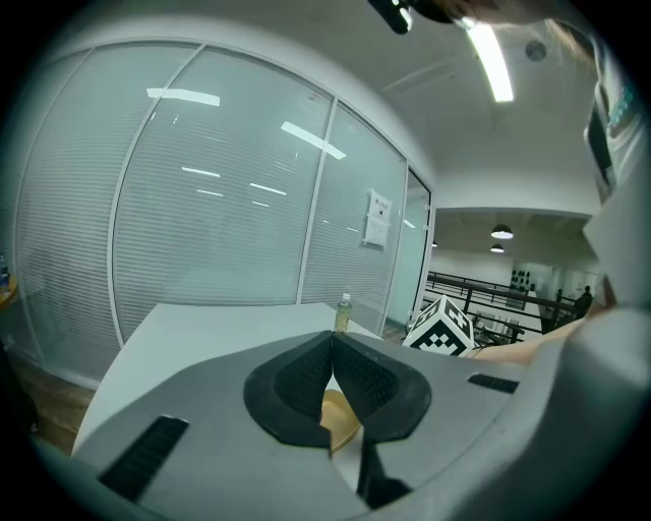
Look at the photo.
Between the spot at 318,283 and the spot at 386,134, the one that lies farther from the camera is the spot at 386,134.
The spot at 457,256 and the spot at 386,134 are 548.1 centimeters apart.
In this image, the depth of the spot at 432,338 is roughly 14.8 centimeters.
